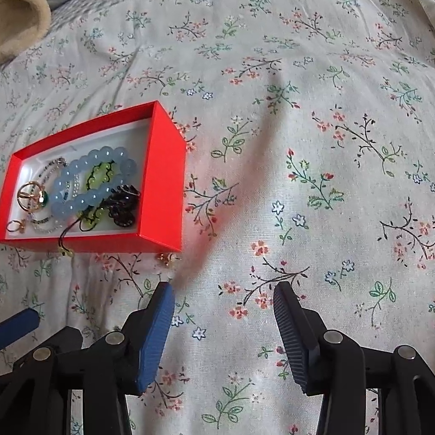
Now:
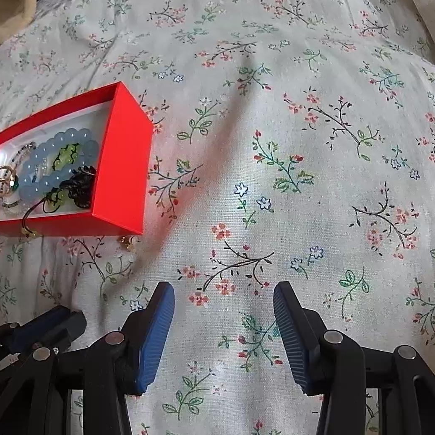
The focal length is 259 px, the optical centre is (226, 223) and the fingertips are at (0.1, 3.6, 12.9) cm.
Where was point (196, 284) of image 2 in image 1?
[236, 298]
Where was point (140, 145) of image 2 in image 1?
[176, 163]
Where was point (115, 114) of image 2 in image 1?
[154, 133]
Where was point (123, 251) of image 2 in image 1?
[162, 268]
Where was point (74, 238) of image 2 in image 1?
[108, 255]
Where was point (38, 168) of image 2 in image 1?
[69, 185]
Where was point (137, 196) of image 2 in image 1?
[175, 214]
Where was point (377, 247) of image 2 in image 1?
[402, 258]
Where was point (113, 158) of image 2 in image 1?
[155, 177]
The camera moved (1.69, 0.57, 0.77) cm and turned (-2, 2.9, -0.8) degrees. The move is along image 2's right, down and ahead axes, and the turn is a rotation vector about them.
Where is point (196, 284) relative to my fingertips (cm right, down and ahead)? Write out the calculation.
Match in image 1: (236, 298)
Lens distortion: small
Without the rotation = (236, 298) rotated by (2, -2.9, 0.8) degrees = (222, 288)
Disparity in x = 222 - 196 = 26 px
Pixels from centre = 222 - 226 = -4 px
Depth = (focal length · move right - pixels from centre · move ahead) / disparity = (259 · 1.69 - (-4) · 0.77) / 26 = (437.71 - (-3.08)) / 26 = 440.79 / 26 = 17.0 cm
Right of the camera = (x - centre x) · depth / focal length = (196 - 226) · 17.0 / 259 = -2.0 cm
Down from the camera = (y - centre y) · depth / focal length = (284 - 223) · 17.0 / 259 = 4.0 cm
Offset = (right, down, depth) - fingertips = (-2.0, 4.0, 17.0) - (0.1, 3.6, 12.9) = (-2.1, 0.4, 4.1) cm
Between the fingers? no
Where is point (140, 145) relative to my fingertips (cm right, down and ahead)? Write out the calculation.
Match in image 1: (176, 163)
Lens distortion: too large to triangulate
Depth ≈ 17.5 cm
Right of the camera ≈ -6.2 cm
Down from the camera ≈ -5.7 cm
Offset = (right, down, depth) - fingertips = (-6.2, -5.7, 17.5) - (0.1, 3.6, 12.9) = (-6.3, -9.3, 4.6) cm
Between the fingers? no
